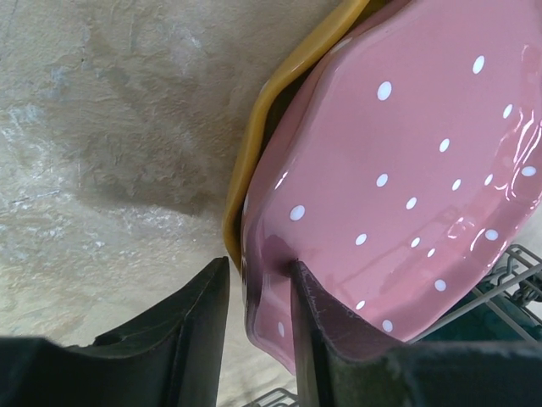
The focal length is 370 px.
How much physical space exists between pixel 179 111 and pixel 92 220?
0.054m

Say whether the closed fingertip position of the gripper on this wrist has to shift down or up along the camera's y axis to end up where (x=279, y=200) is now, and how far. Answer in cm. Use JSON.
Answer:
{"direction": "up", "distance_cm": 2.6}

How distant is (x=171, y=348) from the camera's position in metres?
0.069

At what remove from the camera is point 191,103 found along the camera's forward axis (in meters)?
0.130

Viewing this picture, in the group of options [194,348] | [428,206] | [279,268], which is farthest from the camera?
[428,206]

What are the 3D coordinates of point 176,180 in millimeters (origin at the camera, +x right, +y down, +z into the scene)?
(-37, -9, 145)

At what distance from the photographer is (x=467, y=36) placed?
152 mm

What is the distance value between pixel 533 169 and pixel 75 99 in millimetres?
230

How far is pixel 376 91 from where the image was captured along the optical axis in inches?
5.75

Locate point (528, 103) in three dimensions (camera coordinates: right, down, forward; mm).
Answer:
(137, -53, 190)

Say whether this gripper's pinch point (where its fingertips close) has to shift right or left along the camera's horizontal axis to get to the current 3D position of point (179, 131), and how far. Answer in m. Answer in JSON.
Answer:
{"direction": "left", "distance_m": 0.029}

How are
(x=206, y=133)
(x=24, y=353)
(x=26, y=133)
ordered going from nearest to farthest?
1. (x=24, y=353)
2. (x=26, y=133)
3. (x=206, y=133)

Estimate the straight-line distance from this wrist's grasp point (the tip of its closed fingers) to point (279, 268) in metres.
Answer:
0.020

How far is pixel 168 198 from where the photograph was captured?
149mm

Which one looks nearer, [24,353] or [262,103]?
[24,353]

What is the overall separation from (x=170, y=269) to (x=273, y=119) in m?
0.083

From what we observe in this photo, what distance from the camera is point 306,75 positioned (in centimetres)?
13.7

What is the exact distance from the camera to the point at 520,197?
0.210 meters

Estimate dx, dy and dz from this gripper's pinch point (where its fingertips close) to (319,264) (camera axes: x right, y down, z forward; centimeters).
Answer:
(2.8, 0.4, 3.0)

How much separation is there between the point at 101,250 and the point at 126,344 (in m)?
0.091

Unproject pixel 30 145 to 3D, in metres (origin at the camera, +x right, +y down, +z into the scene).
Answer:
(-0.076, -0.018, 0.116)

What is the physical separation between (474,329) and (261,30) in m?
0.291

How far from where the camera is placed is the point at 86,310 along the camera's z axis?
162mm

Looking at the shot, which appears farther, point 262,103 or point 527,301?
point 527,301

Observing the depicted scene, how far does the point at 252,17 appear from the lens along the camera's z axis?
122mm

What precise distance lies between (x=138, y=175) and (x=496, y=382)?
0.130m
